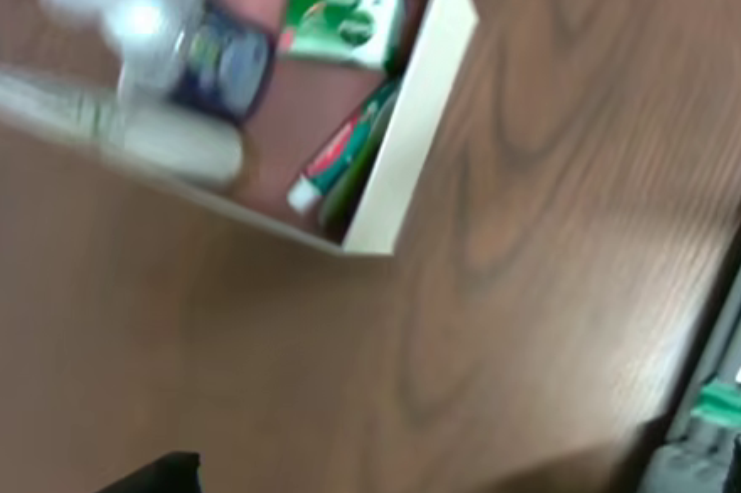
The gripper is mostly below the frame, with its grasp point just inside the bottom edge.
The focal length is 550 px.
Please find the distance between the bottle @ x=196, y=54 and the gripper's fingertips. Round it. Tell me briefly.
The bottle @ x=196, y=54 lies roughly 35 cm from the fingertips.
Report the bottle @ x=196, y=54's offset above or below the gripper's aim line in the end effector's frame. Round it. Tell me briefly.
Go 5 cm up.
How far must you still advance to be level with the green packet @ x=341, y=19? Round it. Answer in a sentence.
Depth-wise, along the approach, the green packet @ x=341, y=19 lies in front of the fingers by 36 cm.
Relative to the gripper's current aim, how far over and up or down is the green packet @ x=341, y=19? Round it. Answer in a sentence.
The planar move that aligns the end effector with the green packet @ x=341, y=19 is 8 cm left and 7 cm up.
